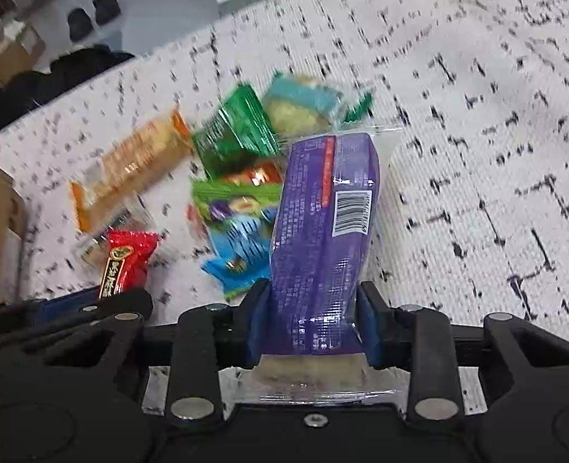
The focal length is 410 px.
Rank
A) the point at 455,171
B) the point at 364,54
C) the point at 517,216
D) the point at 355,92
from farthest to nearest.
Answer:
the point at 364,54 > the point at 355,92 > the point at 455,171 > the point at 517,216

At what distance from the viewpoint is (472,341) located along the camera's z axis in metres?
0.084

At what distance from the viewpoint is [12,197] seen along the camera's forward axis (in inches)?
11.20

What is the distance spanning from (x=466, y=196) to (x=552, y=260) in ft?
0.184

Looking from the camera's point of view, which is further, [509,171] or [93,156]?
[93,156]

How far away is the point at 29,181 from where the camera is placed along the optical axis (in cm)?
33.8

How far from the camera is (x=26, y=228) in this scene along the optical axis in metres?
0.308

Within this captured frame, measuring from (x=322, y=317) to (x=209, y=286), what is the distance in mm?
109

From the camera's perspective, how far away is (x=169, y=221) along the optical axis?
25.5 cm

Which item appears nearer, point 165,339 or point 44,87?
point 165,339

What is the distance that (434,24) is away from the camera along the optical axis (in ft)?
0.781

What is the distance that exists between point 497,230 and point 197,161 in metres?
0.190

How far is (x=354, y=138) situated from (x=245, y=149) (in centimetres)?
7.5

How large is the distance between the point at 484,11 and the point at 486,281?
0.617 feet

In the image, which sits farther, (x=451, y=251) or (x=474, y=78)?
(x=474, y=78)

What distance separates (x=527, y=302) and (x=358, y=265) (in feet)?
0.303

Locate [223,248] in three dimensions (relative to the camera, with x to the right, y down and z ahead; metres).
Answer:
(-0.032, 0.009, 0.214)

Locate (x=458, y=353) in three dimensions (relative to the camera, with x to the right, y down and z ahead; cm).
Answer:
(3.9, 2.8, 8.5)

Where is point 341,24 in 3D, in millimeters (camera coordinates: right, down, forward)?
(43, -161, 296)

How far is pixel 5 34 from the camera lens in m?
1.454

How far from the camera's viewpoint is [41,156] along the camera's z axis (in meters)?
0.349

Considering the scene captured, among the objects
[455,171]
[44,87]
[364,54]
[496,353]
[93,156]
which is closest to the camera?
[496,353]

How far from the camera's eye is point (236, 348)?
0.305ft
